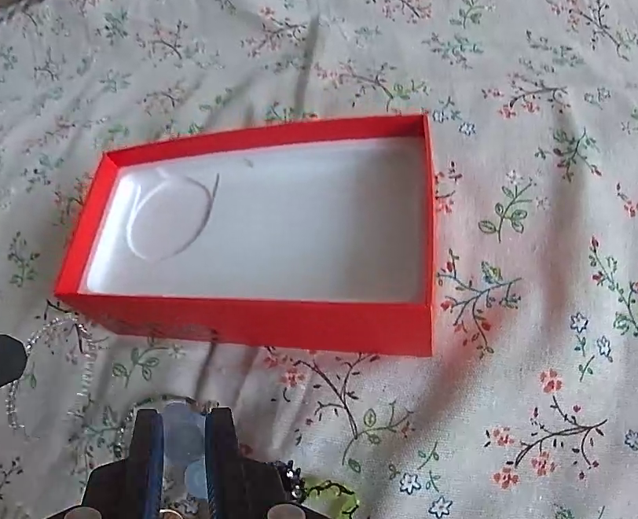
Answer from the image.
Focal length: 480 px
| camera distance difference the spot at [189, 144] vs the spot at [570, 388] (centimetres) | 5.2 |
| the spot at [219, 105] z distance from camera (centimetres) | 33.9 |
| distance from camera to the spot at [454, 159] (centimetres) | 26.6 |
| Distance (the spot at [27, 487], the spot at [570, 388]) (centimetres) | 29.2 |
